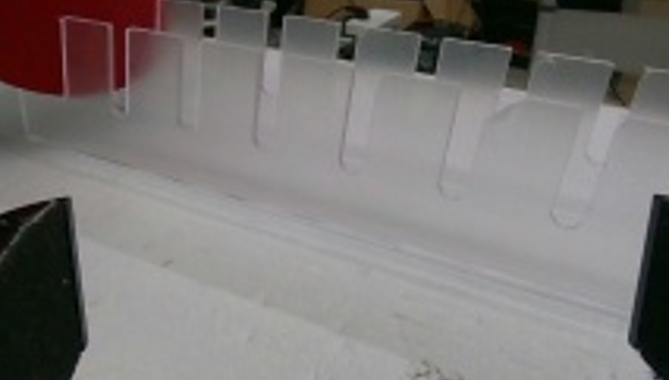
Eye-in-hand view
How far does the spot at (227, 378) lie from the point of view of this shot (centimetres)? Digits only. 19.4
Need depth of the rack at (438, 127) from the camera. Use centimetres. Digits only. 23.8
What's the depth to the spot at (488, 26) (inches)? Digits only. 117.6
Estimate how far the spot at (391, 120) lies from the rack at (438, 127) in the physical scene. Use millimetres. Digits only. 17
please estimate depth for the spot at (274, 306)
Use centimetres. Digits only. 22.8
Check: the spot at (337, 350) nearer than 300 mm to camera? Yes.
